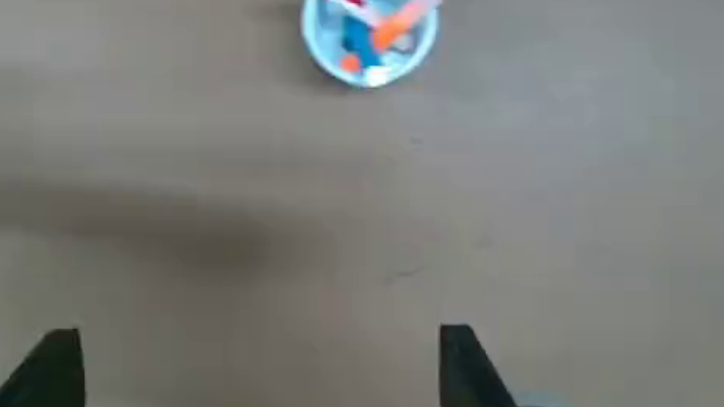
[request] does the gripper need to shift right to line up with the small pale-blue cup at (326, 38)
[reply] yes
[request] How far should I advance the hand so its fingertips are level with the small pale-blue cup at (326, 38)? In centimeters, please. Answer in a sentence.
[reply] The forward offset of the small pale-blue cup at (326, 38) from the gripper's fingertips along the approach axis is 31 cm.
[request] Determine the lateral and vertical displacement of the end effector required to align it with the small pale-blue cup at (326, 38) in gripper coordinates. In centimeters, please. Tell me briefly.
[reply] Move 3 cm right and 8 cm up.
